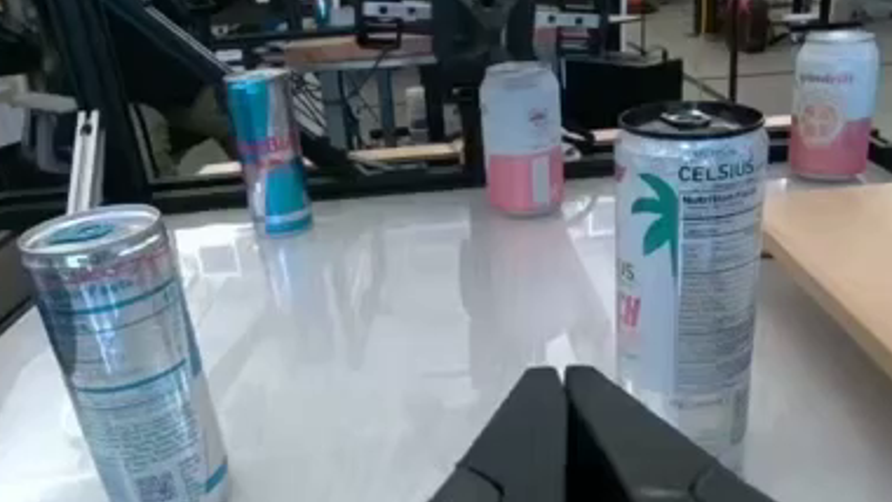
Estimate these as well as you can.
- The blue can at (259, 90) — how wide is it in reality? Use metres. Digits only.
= 0.048
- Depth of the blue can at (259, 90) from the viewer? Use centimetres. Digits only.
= 61.2
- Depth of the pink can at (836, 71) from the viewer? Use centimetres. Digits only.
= 62.7
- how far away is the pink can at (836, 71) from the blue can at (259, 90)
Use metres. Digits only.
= 0.474
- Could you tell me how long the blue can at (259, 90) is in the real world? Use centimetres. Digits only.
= 13.5
